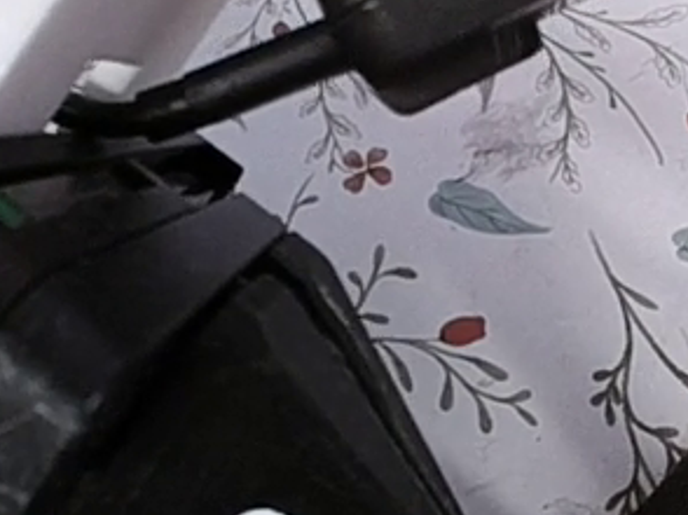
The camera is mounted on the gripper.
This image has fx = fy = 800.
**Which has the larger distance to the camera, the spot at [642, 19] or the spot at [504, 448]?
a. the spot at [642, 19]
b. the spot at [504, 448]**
a. the spot at [642, 19]

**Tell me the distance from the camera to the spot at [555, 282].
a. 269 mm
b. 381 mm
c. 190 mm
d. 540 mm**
c. 190 mm

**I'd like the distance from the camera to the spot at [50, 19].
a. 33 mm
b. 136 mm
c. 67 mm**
c. 67 mm

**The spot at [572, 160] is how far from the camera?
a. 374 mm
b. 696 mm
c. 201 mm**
c. 201 mm

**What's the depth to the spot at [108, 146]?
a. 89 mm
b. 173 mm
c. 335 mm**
a. 89 mm

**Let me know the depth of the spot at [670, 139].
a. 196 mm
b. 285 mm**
a. 196 mm

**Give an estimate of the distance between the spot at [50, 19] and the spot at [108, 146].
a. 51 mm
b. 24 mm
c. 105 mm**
b. 24 mm

